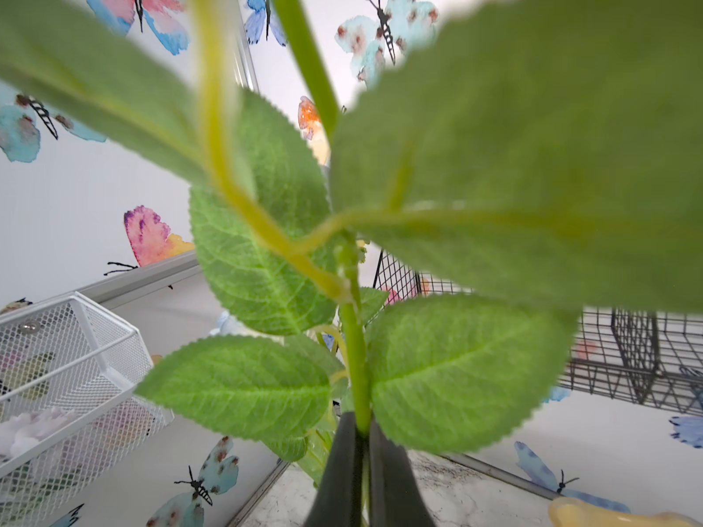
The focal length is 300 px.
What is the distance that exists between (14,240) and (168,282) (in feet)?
0.488

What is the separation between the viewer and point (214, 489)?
19.62 inches

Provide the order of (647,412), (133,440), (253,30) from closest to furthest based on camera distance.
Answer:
(133,440) < (647,412) < (253,30)

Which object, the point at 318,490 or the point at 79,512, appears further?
the point at 79,512

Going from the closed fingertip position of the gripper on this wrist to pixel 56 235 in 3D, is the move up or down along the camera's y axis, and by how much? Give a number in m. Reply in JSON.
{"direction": "up", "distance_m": 0.081}

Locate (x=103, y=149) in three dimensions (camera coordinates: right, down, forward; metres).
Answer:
(-0.315, -0.136, 0.383)

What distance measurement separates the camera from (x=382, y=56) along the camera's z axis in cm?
39.1

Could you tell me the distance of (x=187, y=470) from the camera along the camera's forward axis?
46.4cm

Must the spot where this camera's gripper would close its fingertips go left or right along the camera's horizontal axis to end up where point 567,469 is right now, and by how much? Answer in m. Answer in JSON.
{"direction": "right", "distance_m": 0.303}

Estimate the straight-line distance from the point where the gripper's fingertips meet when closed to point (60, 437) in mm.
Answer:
248

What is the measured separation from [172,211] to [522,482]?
650 millimetres

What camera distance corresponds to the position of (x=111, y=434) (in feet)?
0.810

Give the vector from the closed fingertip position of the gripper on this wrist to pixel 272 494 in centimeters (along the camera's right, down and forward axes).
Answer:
(-13.7, 31.5, 41.2)

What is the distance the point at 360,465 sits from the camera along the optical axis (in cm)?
7.5

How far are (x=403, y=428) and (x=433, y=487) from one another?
50.4 centimetres

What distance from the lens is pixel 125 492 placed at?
1.321ft

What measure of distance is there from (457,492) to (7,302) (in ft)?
2.029

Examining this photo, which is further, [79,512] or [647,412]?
[79,512]

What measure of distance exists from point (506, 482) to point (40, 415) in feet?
1.853

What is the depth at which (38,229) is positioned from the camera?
0.342 m

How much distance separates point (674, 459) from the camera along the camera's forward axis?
336 millimetres

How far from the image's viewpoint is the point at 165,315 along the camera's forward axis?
43.7cm

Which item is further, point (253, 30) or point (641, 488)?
point (253, 30)

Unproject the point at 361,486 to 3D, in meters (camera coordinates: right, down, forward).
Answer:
(0.003, 0.049, 0.070)

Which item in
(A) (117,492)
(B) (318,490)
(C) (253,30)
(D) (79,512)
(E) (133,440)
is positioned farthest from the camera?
(C) (253,30)

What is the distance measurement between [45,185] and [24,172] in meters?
0.019

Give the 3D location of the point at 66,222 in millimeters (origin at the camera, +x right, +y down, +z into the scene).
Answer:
(-339, -45, 359)
